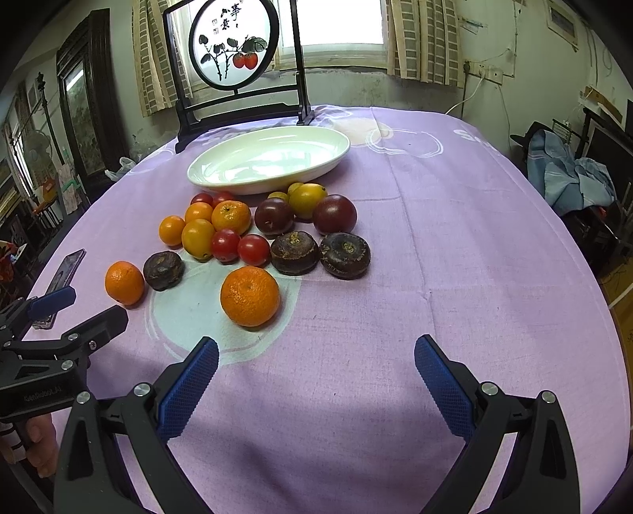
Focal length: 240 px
Measured in 3D, the distance from point (502,305) to point (231,213) is 27 centimetres.
For point (364,468) versus point (231,213), closer to the camera is point (364,468).
The additional distance from the camera to point (129,153), beyond point (152,337), is 97 centimetres.
The direct distance between point (152,337) and point (307,430) works out to 15 centimetres.
